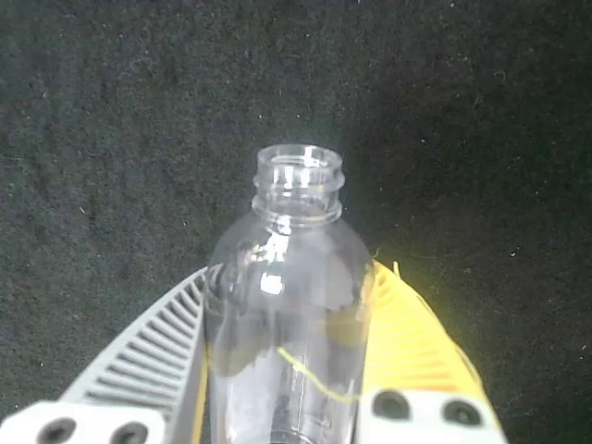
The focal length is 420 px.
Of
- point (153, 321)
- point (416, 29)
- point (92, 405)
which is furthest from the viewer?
point (416, 29)

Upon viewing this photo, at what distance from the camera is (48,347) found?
7.98 inches

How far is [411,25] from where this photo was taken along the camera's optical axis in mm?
150

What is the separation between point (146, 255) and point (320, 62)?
0.353 feet

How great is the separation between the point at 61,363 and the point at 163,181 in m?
0.108

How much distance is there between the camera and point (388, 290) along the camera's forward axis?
11.5 cm

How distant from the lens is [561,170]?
0.514ft

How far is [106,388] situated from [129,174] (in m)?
0.109

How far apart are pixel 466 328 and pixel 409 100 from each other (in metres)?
0.097

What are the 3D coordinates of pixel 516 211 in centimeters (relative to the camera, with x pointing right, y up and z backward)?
(8.9, 0.2, -16.2)

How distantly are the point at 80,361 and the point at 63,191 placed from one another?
83 mm

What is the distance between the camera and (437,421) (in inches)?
2.91

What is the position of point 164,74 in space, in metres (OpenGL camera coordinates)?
(-0.046, 0.055, -0.163)

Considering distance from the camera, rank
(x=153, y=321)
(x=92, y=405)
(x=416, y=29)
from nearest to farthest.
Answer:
(x=92, y=405)
(x=153, y=321)
(x=416, y=29)

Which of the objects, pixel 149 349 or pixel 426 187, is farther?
pixel 426 187

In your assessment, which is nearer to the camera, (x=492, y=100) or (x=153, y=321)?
(x=153, y=321)

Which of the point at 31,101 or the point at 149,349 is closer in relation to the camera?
the point at 149,349

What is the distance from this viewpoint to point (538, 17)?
145 mm

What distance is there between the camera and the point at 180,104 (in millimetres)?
165

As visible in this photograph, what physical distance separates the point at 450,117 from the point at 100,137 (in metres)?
0.137

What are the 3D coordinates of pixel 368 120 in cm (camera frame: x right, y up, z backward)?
(3.2, 3.6, -15.9)

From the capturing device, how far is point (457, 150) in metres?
0.159

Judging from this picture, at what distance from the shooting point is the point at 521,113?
0.503 feet
